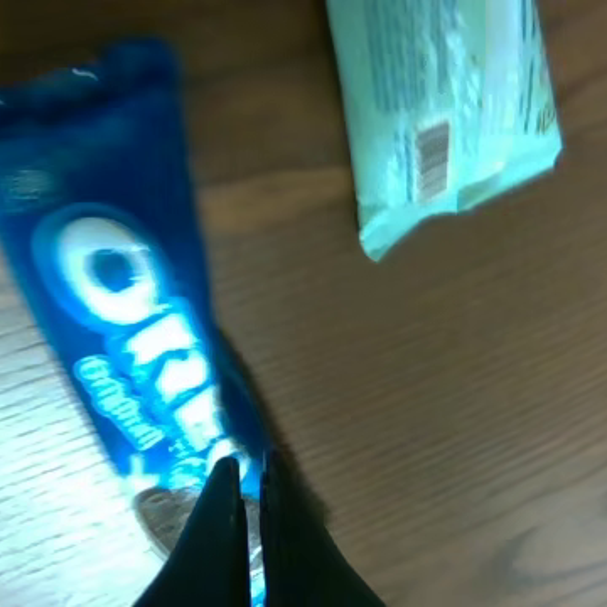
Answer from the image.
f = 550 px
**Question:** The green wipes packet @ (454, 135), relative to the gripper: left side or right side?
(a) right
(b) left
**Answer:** a

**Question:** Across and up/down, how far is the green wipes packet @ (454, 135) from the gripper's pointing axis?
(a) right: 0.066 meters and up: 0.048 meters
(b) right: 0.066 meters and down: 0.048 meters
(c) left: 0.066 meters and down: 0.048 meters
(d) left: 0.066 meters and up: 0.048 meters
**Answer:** a

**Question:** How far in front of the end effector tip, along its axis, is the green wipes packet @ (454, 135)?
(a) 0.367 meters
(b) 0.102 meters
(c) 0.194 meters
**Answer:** b

